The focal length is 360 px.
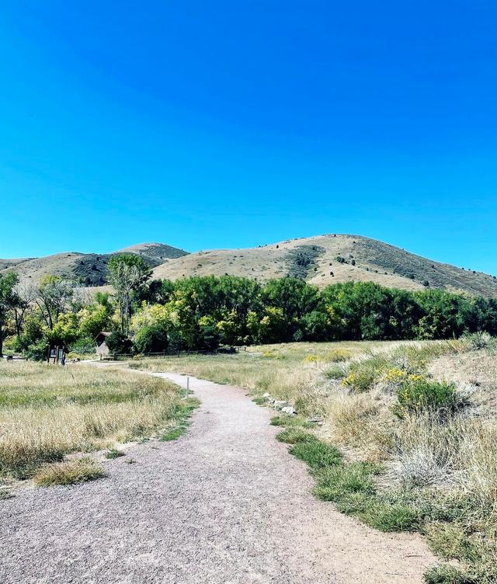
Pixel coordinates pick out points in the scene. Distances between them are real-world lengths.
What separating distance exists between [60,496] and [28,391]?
14622 mm

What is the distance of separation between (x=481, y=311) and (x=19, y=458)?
87402 millimetres

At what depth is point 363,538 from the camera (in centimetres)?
472

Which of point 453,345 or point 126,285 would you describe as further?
point 126,285

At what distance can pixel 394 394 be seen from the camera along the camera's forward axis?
34.8ft

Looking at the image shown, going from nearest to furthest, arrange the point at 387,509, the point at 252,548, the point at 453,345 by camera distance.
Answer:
1. the point at 252,548
2. the point at 387,509
3. the point at 453,345

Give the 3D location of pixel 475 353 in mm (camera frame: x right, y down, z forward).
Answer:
(7587, 2062, 12008)

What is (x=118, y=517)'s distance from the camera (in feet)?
16.7

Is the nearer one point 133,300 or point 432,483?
point 432,483

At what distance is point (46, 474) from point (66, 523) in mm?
1988

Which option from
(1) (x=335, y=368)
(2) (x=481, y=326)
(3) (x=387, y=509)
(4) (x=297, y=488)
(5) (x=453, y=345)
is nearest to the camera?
(3) (x=387, y=509)

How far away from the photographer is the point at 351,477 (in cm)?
640

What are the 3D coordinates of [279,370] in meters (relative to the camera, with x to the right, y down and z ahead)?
(1.98, 5.03, 23.17)

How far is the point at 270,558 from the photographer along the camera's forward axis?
165 inches

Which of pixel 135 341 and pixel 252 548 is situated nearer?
pixel 252 548

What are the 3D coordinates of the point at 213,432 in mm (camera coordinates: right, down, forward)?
(-1015, 4049, 10328)

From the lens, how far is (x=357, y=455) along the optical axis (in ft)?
25.8

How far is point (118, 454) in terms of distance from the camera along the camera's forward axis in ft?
26.6

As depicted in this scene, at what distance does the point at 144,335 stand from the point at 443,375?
41914mm

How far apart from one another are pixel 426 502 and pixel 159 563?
3.86 m

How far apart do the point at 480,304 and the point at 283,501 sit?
3410 inches

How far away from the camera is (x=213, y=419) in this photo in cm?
1213

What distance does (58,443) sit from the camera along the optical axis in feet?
26.8
